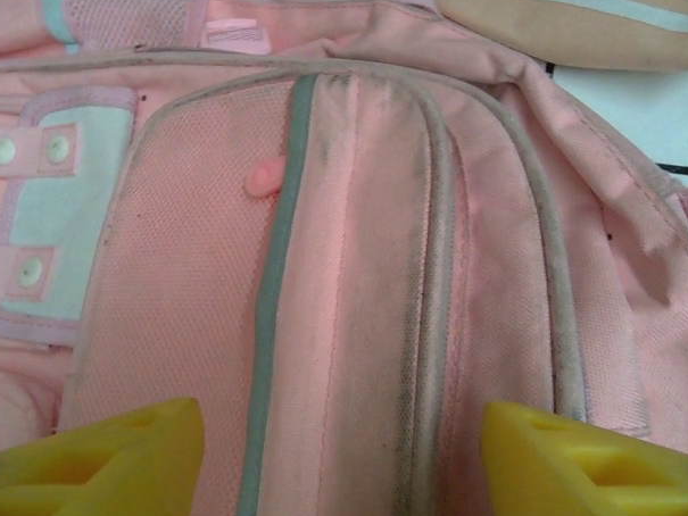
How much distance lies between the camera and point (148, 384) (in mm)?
145

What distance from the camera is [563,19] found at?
0.203m

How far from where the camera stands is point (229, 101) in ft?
0.560

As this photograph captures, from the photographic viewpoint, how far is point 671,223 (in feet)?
0.405

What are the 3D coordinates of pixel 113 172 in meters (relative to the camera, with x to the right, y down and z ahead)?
(-0.102, -0.038, 0.196)

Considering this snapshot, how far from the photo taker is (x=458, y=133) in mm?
142

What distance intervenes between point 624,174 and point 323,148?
0.089m

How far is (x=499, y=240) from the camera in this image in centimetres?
12.4

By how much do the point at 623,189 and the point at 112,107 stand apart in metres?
0.206

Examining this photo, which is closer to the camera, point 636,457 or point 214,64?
point 636,457

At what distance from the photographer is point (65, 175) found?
0.656 ft

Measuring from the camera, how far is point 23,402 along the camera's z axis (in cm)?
17.6

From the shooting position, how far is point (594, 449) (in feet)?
0.238

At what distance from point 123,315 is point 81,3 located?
182mm

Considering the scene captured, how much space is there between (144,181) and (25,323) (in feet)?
0.273

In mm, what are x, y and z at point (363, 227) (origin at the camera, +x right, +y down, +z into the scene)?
(5, -9, 129)

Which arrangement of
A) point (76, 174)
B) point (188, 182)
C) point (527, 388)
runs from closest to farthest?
1. point (527, 388)
2. point (188, 182)
3. point (76, 174)

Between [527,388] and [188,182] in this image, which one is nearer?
[527,388]

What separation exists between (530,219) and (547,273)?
15 mm

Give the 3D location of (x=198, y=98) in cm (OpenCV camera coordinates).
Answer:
(-5.6, -6.2, 17.2)

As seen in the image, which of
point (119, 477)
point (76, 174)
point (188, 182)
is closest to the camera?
point (119, 477)

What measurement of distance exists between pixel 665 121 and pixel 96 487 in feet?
0.788

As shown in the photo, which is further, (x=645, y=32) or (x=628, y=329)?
(x=645, y=32)
